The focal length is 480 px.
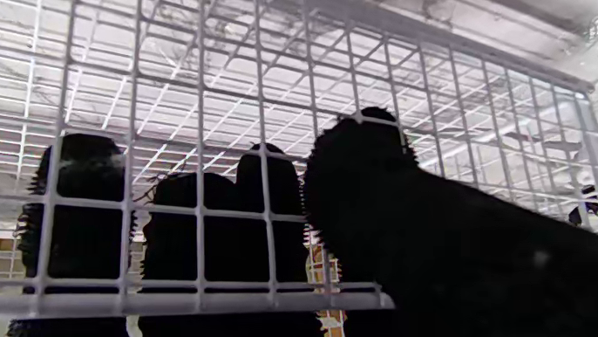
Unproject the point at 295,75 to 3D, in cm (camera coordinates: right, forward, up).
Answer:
(-0.2, 20.8, 4.1)

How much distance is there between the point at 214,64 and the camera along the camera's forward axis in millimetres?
197

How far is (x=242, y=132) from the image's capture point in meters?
0.267

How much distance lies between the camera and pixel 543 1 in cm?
16.8

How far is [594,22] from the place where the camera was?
18.2cm

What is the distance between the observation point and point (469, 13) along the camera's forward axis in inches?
6.76

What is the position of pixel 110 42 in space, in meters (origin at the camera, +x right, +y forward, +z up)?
(-0.071, 0.175, 0.047)

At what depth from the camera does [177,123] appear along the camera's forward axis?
0.831 feet

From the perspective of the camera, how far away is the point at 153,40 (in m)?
0.175

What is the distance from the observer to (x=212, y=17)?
16.0 centimetres

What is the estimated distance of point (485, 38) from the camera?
18.9cm
